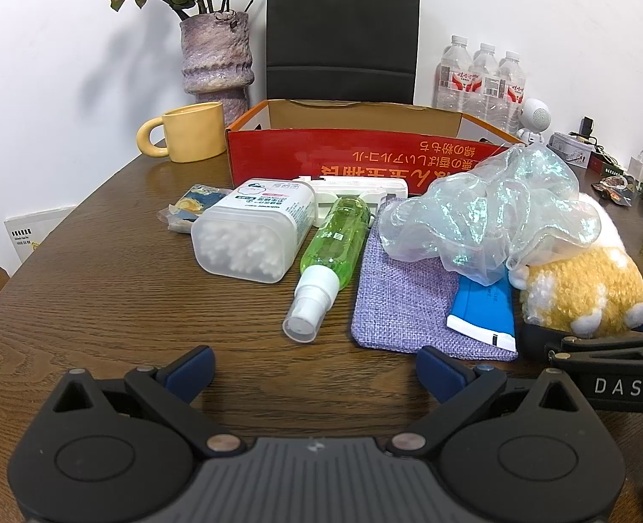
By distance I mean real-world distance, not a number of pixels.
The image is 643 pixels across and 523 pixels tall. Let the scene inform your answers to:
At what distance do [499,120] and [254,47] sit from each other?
539 millimetres

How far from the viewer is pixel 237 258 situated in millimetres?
193

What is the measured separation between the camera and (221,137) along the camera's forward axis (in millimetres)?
433

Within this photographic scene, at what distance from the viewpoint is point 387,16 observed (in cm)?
39.9

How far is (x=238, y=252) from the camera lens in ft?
0.622

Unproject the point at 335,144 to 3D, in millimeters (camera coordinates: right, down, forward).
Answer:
(12, -101, 261)

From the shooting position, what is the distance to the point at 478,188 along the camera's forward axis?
15.9 cm

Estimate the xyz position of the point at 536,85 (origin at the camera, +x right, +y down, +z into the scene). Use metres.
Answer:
(0.516, -0.428, 0.544)

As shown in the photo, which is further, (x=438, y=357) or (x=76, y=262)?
(x=76, y=262)

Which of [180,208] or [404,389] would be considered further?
[180,208]

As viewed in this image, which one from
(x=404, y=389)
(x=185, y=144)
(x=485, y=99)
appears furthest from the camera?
(x=485, y=99)

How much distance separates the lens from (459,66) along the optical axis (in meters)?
0.502

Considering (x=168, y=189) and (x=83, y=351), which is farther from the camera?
(x=168, y=189)

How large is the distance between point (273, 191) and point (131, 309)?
0.127 meters

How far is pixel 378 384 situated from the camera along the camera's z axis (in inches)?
5.69

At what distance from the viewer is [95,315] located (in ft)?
0.574

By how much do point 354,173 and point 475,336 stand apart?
0.179 m

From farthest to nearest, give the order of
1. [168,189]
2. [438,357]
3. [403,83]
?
[403,83] → [168,189] → [438,357]

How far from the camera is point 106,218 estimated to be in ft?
0.947

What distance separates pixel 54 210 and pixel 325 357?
96.6 centimetres

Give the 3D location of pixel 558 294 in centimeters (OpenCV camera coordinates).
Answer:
(12.5, 1.6, 13.2)

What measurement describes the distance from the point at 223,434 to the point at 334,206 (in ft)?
0.626

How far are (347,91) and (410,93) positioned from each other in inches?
4.30
